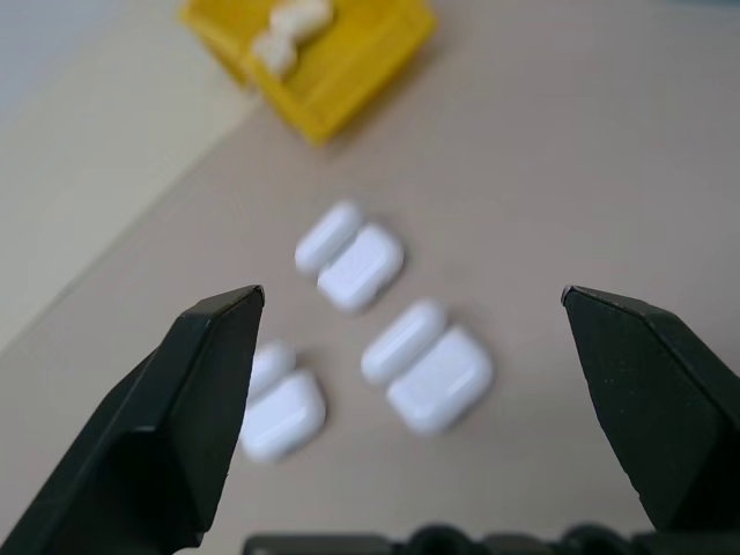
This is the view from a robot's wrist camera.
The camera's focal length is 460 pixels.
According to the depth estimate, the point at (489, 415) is 20.7 cm from the camera.
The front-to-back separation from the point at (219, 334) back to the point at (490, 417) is 13.3 cm.
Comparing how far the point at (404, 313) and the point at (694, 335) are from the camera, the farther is the point at (404, 313).
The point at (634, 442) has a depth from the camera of 7.8 cm.
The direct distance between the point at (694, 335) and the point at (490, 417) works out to 14.5 cm.
